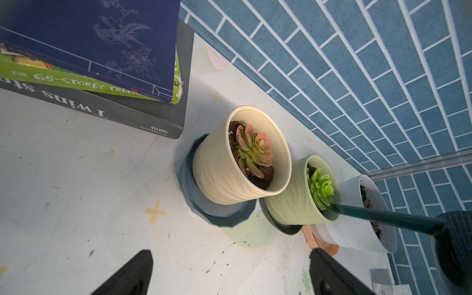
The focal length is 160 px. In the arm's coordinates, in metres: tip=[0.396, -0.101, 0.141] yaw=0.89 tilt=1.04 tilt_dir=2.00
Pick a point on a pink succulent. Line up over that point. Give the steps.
Pink succulent: at (252, 148)
Spot straight below the gripper: (162, 243)
Offset right in the image ≈ 0.062 m
Offset up in the image ≈ 0.097 m
Image right, in the arm's axes = (cos(yaw), sin(yaw)) = (cos(0.89), sin(0.89)) = (0.629, 0.777)
Image up, in the arm's axes = (-sin(yaw), cos(yaw)) = (-0.777, 0.629)
Move = offset right · image right + offset up · image up = 0.062 · (0.629, 0.777) + 0.097 · (-0.777, 0.629) = (-0.036, 0.109) m
Target = tip + move = (0.396, -0.101) + (-0.036, 0.109) = (0.360, 0.008) m
Distance to move = √((-0.036)² + 0.109²) = 0.115 m
Already lined up (within 0.02 m)? 0.115 ≥ 0.02, so no
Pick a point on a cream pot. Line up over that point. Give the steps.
Cream pot: at (216, 173)
Spot straight below the gripper: (162, 243)
Offset right in the image ≈ 0.028 m
Offset up in the image ≈ 0.066 m
Image right, in the arm's axes = (cos(yaw), sin(yaw)) = (cos(0.89), sin(0.89)) = (0.629, 0.777)
Image up, in the arm's axes = (-sin(yaw), cos(yaw)) = (-0.777, 0.629)
Move = offset right · image right + offset up · image up = 0.028 · (0.629, 0.777) + 0.066 · (-0.777, 0.629) = (-0.034, 0.063) m
Target = tip + move = (0.396, -0.101) + (-0.034, 0.063) = (0.362, -0.038) m
Distance to move = √((-0.034)² + 0.063²) = 0.072 m
Already lined up (within 0.02 m)? 0.072 ≥ 0.02, so no
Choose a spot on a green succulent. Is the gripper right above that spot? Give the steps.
Green succulent: at (320, 188)
Spot straight below the gripper: (162, 243)
Offset right in the image ≈ 0.194 m
Offset up in the image ≈ 0.068 m
Image right, in the arm's axes = (cos(yaw), sin(yaw)) = (cos(0.89), sin(0.89)) = (0.629, 0.777)
Image up, in the arm's axes = (-sin(yaw), cos(yaw)) = (-0.777, 0.629)
Move = offset right · image right + offset up · image up = 0.194 · (0.629, 0.777) + 0.068 · (-0.777, 0.629) = (0.069, 0.194) m
Target = tip + move = (0.396, -0.101) + (0.069, 0.194) = (0.465, 0.093) m
Distance to move = √(0.069² + 0.194²) = 0.206 m
Lined up (within 0.02 m)? 0.206 ≥ 0.02, so no
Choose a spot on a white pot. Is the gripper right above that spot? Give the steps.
White pot: at (357, 229)
Spot straight below the gripper: (162, 243)
Offset right in the image ≈ 0.276 m
Offset up in the image ≈ 0.015 m
Image right, in the arm's axes = (cos(yaw), sin(yaw)) = (cos(0.89), sin(0.89)) = (0.629, 0.777)
Image up, in the arm's axes = (-sin(yaw), cos(yaw)) = (-0.777, 0.629)
Move = offset right · image right + offset up · image up = 0.276 · (0.629, 0.777) + 0.015 · (-0.777, 0.629) = (0.162, 0.224) m
Target = tip + move = (0.396, -0.101) + (0.162, 0.224) = (0.558, 0.123) m
Distance to move = √(0.162² + 0.224²) = 0.276 m
Lined up (within 0.02 m)? 0.276 ≥ 0.02, so no
